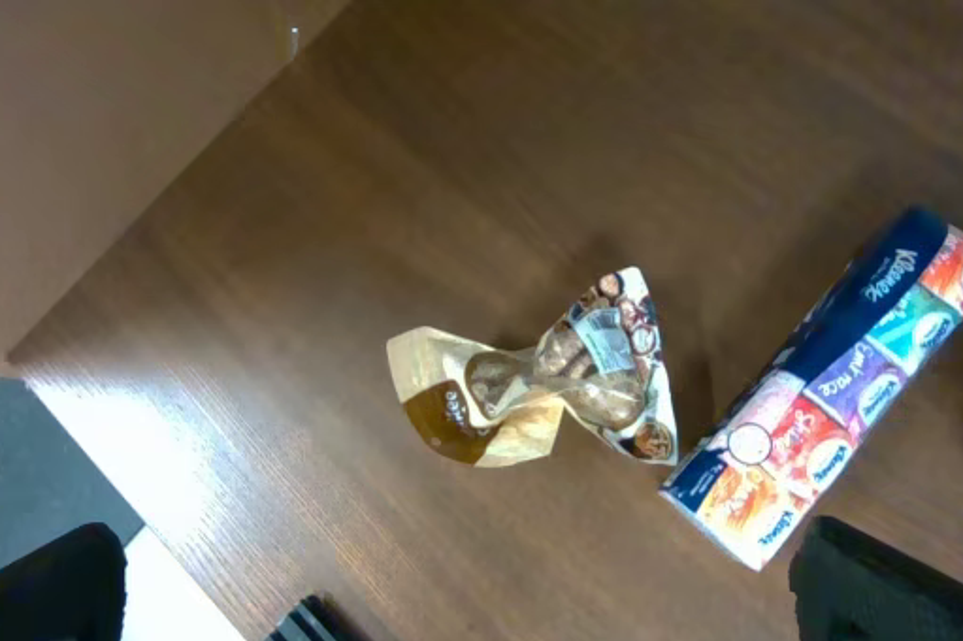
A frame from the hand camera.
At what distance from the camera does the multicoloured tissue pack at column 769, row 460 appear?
39.7 cm
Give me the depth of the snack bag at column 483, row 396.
44.2 cm
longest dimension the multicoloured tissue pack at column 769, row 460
26.6 cm
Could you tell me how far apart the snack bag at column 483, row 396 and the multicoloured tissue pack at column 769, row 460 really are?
19.6 cm
